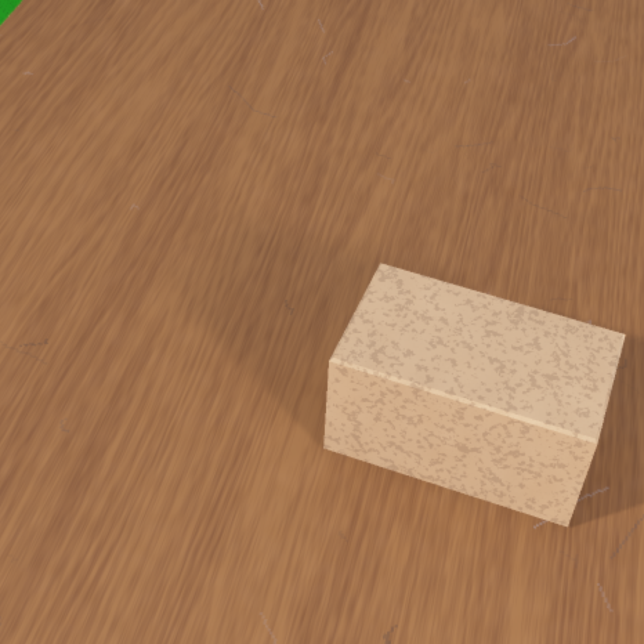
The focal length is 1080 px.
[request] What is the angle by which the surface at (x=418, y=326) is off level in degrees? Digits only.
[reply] 0
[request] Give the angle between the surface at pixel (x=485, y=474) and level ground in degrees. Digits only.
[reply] 90
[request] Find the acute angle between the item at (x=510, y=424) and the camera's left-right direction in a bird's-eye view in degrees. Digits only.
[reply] 21
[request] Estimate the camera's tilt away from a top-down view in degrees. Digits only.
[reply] 44
